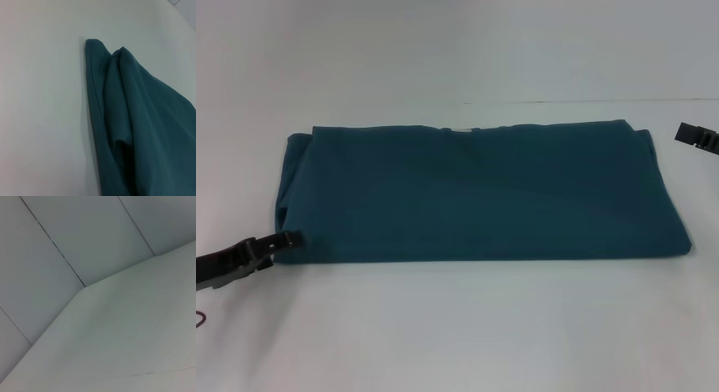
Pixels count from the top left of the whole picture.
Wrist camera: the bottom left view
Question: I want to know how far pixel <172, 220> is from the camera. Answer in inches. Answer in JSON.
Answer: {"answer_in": 39.0}

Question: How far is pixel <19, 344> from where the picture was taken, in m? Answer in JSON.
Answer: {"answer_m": 1.052}

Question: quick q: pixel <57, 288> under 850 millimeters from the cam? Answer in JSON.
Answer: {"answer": false}

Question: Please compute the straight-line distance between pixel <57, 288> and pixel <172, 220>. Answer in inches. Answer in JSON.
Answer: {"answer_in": 20.4}

